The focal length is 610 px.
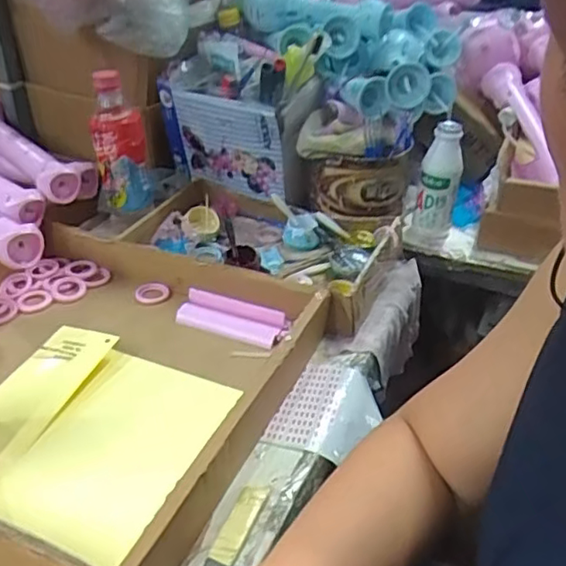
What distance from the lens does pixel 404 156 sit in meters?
0.77

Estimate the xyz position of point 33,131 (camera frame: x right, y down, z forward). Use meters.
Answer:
(-0.409, -0.249, 1.003)

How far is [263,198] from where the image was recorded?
0.83m

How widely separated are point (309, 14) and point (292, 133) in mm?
206

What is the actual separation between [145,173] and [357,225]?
278 mm

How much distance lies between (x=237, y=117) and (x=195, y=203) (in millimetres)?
127

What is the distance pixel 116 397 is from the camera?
546 mm

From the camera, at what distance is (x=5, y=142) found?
793mm

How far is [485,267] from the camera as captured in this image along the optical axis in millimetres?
780

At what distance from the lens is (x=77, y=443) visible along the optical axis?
0.50 metres

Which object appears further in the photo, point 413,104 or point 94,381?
point 413,104

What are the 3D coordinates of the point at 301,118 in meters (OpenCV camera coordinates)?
(0.024, -0.209, 0.778)

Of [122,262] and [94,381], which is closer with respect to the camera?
[94,381]

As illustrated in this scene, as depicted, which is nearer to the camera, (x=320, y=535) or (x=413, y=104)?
(x=320, y=535)

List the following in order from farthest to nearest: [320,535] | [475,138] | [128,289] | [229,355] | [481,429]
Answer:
[475,138] → [128,289] → [229,355] → [481,429] → [320,535]

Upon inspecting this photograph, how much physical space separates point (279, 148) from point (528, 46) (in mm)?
438

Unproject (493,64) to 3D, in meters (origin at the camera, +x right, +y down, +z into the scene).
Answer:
(0.303, -0.314, 0.882)

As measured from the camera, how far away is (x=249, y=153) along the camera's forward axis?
0.78 m

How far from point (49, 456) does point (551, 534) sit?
0.38 metres

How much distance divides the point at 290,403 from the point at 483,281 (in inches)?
14.40

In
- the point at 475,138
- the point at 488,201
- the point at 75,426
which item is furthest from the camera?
the point at 475,138

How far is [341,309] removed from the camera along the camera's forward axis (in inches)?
24.78

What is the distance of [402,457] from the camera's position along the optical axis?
374 mm
